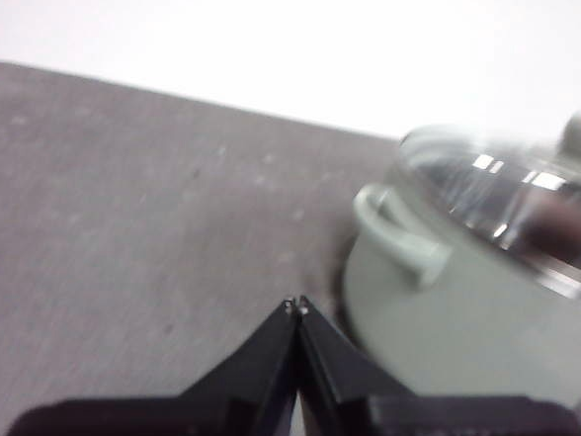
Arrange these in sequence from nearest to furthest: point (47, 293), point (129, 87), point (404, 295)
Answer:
point (404, 295), point (47, 293), point (129, 87)

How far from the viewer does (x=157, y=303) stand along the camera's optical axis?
0.33 metres

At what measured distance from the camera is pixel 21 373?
0.26m

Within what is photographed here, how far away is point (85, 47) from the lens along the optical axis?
709mm

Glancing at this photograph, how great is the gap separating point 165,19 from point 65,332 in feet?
1.85

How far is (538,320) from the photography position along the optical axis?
22.4 centimetres

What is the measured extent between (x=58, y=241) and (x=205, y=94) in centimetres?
46.7

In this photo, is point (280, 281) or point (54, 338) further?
point (280, 281)

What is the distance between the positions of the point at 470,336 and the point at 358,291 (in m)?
0.09

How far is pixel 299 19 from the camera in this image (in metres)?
0.72

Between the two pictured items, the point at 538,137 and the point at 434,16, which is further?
the point at 538,137

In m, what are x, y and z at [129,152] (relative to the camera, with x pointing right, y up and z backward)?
(-0.190, 0.077, -0.537)

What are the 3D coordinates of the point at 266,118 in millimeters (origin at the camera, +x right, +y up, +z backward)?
(-41, 172, -771)

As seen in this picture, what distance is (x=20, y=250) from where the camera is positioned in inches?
13.62

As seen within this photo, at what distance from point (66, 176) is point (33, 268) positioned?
0.492 ft

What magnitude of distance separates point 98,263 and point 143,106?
393mm

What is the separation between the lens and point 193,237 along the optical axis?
1.357ft

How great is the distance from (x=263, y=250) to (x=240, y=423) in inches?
14.18

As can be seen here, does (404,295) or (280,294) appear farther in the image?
(280,294)

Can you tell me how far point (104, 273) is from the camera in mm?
345

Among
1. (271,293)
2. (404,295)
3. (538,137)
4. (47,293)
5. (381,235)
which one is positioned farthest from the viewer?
(538,137)

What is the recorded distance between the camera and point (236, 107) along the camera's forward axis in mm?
787

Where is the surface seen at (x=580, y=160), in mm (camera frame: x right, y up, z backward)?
(181, 36, -280)
